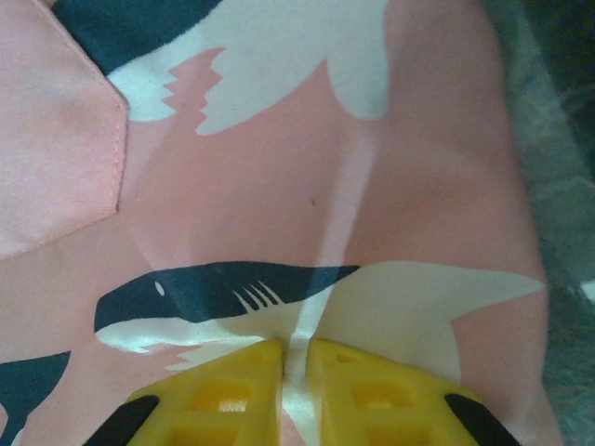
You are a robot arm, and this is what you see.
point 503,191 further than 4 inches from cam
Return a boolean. False
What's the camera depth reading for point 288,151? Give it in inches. Approximately 3.1 inches.
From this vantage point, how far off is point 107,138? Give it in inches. Approximately 3.2 inches.
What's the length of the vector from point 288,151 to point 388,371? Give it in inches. Approximately 1.9 inches.
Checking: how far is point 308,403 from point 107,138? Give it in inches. Approximately 3.1 inches.
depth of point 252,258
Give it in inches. Approximately 3.4 inches.
